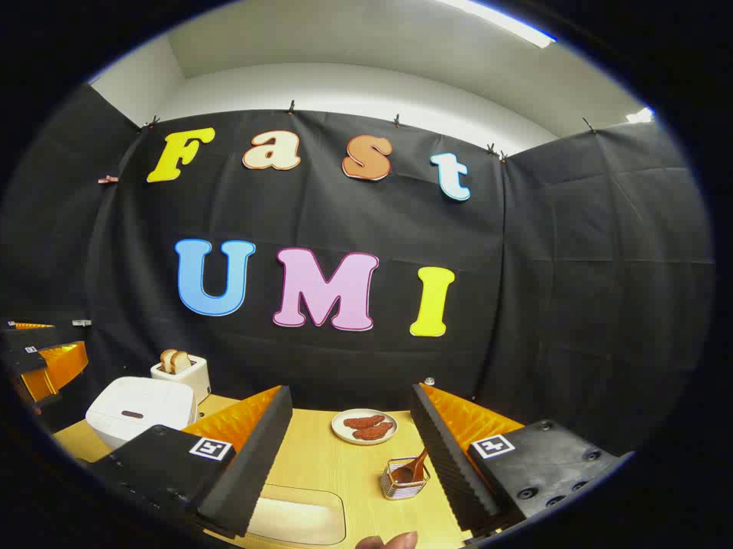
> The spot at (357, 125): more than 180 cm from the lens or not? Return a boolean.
False
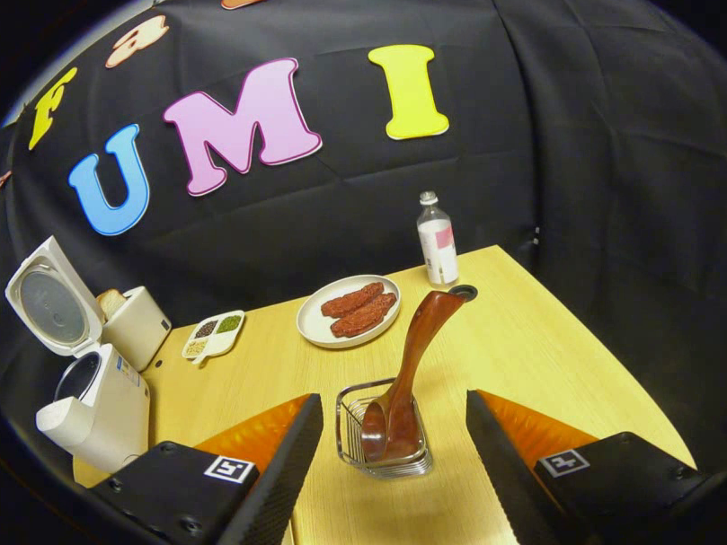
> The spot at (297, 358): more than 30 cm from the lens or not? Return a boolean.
True
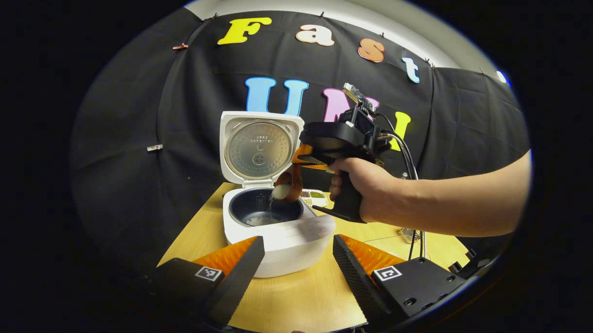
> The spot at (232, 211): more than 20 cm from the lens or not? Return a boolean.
True
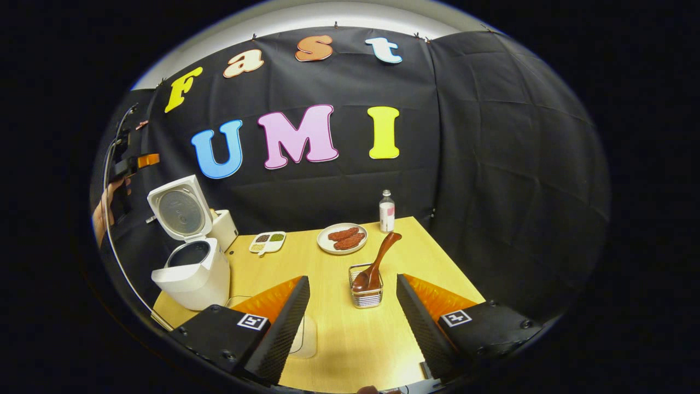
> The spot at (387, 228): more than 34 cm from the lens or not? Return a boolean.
True
